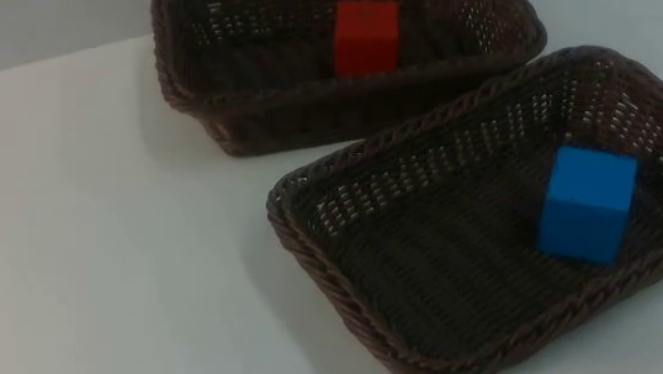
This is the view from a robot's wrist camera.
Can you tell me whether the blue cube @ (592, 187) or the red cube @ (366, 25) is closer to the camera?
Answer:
The blue cube
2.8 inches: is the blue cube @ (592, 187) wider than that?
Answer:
No
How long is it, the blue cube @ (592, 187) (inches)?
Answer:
2.7 inches
